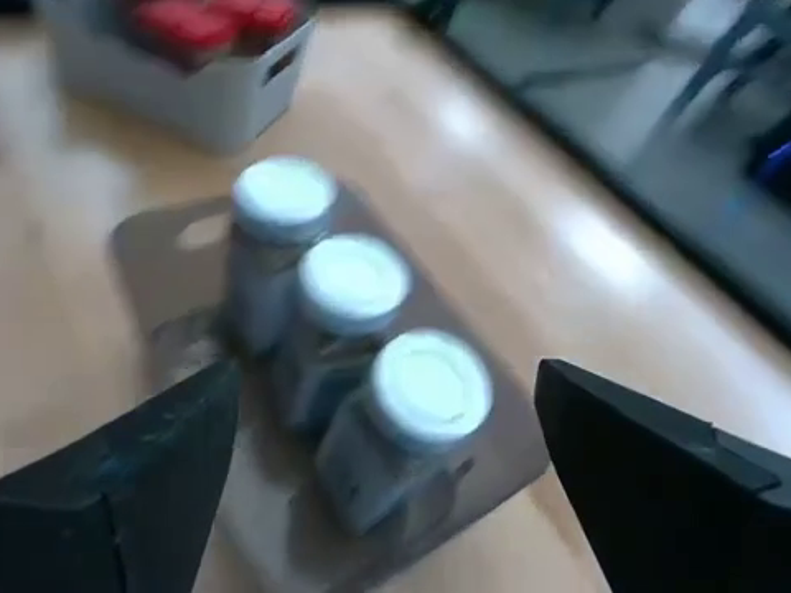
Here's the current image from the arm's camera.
The span of the white lid at pixel [355, 280] from edge to edge is 4.6 cm.
In terms of distance to the camera, between the white-lidded jar at pixel [409, 417] and the white lid at pixel [355, 280] the larger belongs to the white lid.
The physical width of the white-lidded jar at pixel [409, 417] comes out to 4.3 cm.
